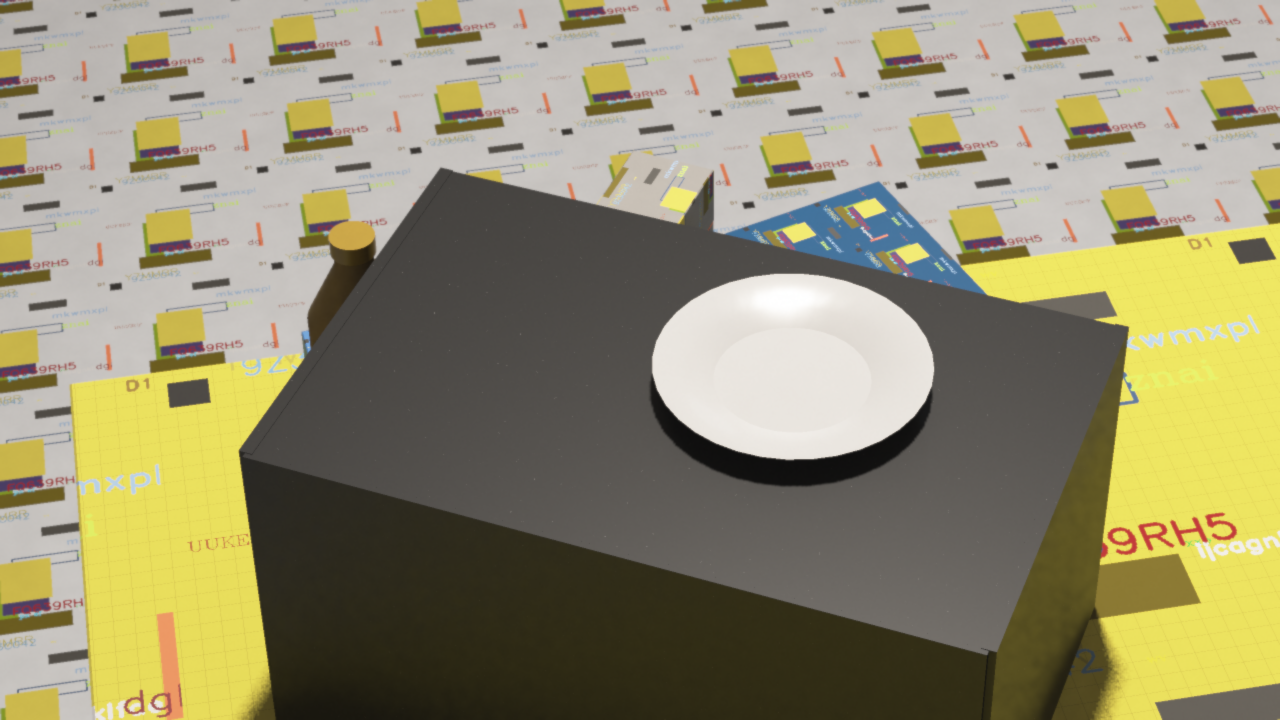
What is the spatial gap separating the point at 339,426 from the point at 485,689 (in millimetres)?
182

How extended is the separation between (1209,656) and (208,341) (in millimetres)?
1595

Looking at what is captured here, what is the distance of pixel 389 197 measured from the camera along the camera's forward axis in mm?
3465

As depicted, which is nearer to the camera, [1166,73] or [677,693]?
[677,693]

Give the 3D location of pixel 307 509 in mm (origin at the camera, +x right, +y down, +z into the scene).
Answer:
(-194, 87, 1746)

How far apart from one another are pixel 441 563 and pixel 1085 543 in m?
0.410

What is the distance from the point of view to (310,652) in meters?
1.831

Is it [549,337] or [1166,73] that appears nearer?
[549,337]

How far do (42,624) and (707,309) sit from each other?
4.403 feet

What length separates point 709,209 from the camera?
2063 mm

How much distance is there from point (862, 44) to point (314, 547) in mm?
2033

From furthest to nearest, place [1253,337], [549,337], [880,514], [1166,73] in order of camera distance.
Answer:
[1166,73], [1253,337], [549,337], [880,514]

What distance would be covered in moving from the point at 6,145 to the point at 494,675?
6.372 ft

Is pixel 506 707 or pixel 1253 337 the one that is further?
pixel 1253 337

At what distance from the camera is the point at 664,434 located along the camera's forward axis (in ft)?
5.733

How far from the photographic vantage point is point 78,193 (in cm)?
347.8

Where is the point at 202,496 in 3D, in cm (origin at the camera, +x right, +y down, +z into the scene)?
(-30.1, 9.4, 206.3)

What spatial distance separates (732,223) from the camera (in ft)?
11.220

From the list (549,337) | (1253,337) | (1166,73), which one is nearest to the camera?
(549,337)

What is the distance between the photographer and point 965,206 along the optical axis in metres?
3.438

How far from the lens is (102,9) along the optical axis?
3.761 metres

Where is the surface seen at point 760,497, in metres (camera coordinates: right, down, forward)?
(0.069, 0.078, 1.706)

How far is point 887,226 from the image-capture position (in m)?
2.125
